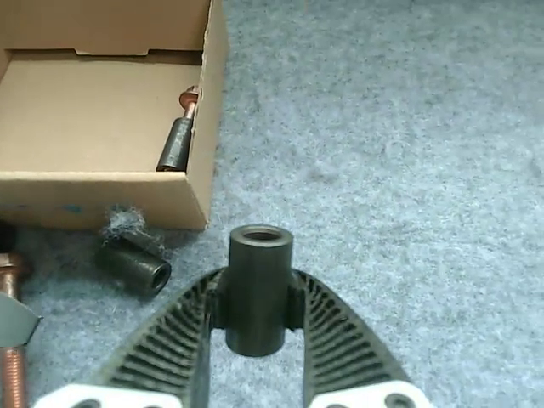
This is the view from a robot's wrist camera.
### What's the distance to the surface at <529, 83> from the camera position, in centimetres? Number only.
26.3

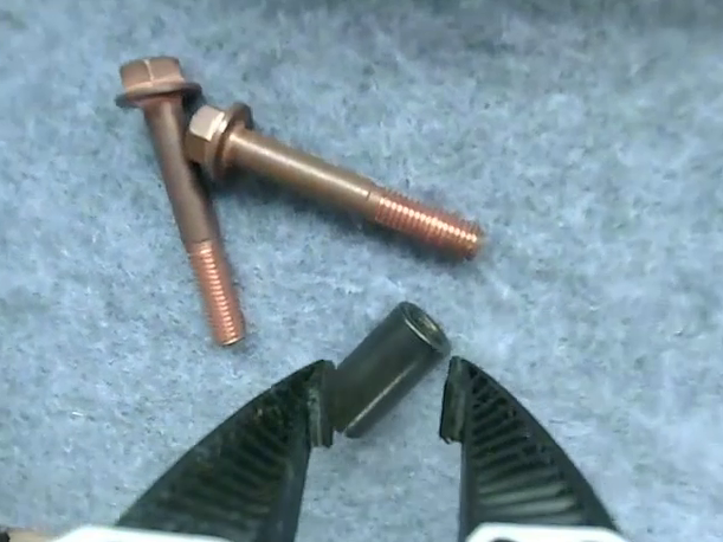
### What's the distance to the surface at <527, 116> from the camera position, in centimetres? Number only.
12.6

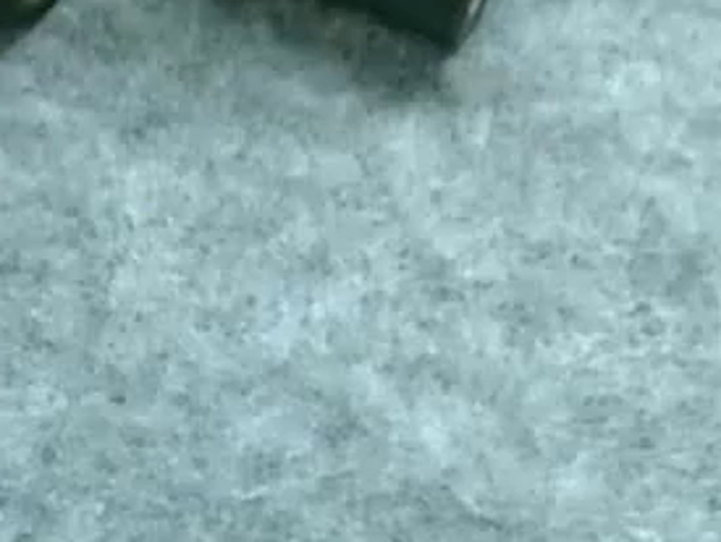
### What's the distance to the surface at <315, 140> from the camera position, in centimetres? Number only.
15.0

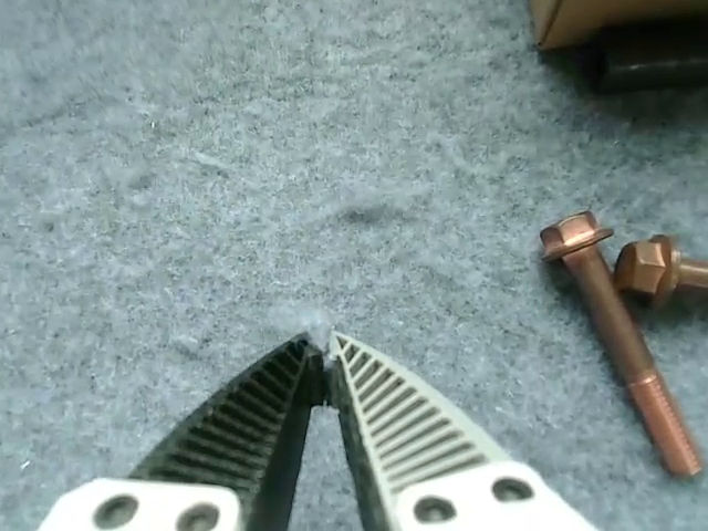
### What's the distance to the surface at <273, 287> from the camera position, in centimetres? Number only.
16.3

